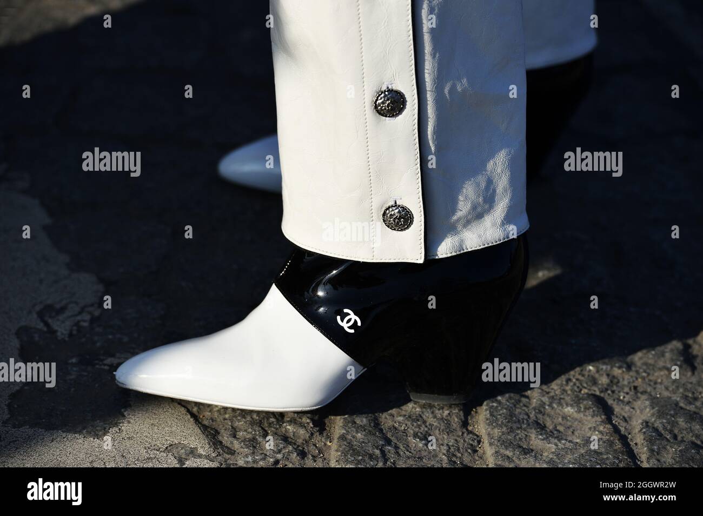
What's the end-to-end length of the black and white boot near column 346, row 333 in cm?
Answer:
Approximately 25 cm.
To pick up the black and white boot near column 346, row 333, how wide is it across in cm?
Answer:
Approximately 7 cm.
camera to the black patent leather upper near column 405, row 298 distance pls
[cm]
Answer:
Approximately 72 cm.
